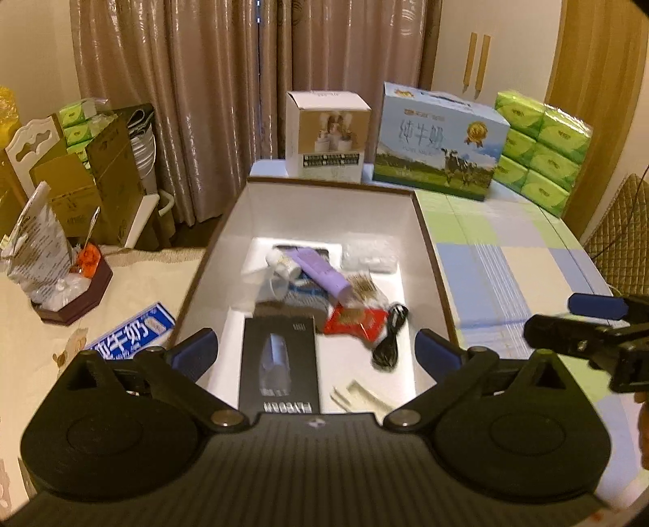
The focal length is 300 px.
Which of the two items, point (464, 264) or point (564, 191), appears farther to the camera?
point (564, 191)

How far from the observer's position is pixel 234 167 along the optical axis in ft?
5.05

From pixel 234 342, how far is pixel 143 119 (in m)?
1.22

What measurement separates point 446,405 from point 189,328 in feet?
0.80

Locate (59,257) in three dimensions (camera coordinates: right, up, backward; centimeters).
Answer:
(-78.8, -0.3, -67.5)

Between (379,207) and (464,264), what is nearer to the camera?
(379,207)

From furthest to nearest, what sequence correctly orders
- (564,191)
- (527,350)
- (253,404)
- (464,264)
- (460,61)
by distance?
(460,61) → (564,191) → (464,264) → (527,350) → (253,404)

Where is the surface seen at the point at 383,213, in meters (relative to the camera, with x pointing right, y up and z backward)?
(0.097, 0.064, -0.436)

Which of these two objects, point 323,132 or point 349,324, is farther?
point 323,132

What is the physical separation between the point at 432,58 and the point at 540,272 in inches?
46.99

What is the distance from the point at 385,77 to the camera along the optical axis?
126.2 cm

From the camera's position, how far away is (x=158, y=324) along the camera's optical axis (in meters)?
0.56

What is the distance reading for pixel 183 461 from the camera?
43 mm

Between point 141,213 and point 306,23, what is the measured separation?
1078 mm

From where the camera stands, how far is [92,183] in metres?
0.73

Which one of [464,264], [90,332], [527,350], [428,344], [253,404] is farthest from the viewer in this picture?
[90,332]

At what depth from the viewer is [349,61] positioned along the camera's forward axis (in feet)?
3.77

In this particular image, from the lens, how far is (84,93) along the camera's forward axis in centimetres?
108.5

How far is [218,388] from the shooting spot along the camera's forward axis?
305 mm

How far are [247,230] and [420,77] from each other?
1.32 m

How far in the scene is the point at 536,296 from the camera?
0.42 metres

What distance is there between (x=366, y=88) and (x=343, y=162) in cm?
97.7

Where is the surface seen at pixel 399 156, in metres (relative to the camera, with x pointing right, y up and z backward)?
(0.173, 0.208, -0.591)
